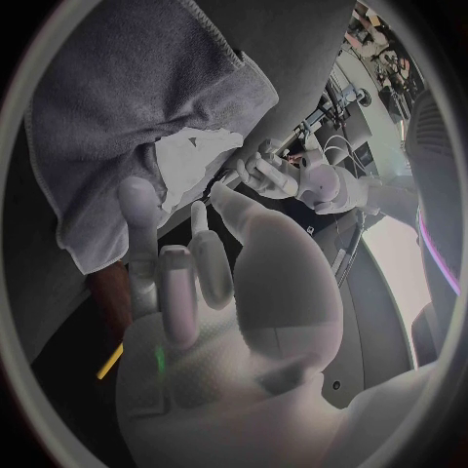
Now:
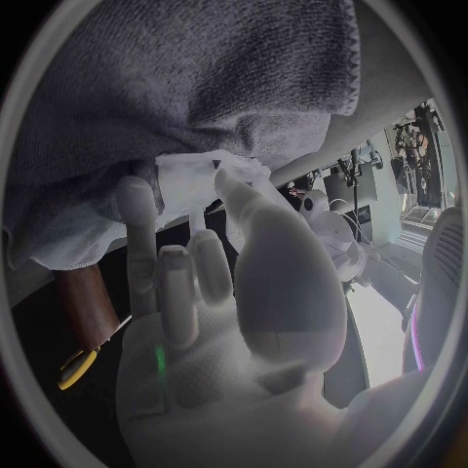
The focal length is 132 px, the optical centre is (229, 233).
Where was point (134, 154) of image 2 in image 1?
[142, 140]
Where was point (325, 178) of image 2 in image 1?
[315, 133]
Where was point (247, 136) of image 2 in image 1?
[201, 112]
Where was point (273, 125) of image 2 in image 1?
[216, 98]
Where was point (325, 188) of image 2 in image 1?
[318, 143]
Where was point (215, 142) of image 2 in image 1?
[182, 123]
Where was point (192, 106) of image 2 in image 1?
[164, 110]
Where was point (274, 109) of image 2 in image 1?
[200, 91]
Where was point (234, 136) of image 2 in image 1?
[193, 116]
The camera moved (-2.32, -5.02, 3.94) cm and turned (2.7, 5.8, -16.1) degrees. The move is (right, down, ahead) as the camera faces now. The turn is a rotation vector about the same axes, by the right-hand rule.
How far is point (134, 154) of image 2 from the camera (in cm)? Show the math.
Match in image 1: (142, 140)
Lens distortion: too large to triangulate
Depth ~ 3.8 cm
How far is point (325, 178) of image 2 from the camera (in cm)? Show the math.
Match in image 1: (315, 133)
Lens distortion: too large to triangulate
Depth ~ 98.5 cm
